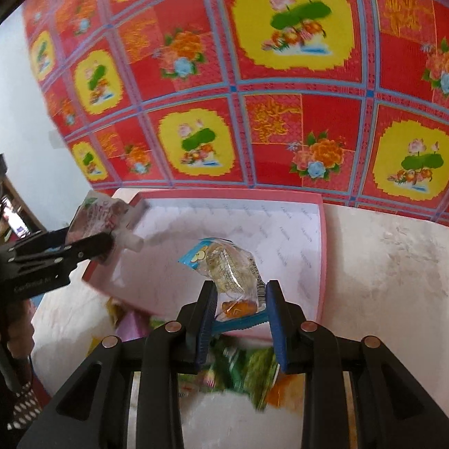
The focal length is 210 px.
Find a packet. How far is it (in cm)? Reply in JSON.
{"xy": [218, 259], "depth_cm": 11.8}
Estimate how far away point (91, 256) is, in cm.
16.3
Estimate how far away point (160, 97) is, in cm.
22.5
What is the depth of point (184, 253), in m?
0.254
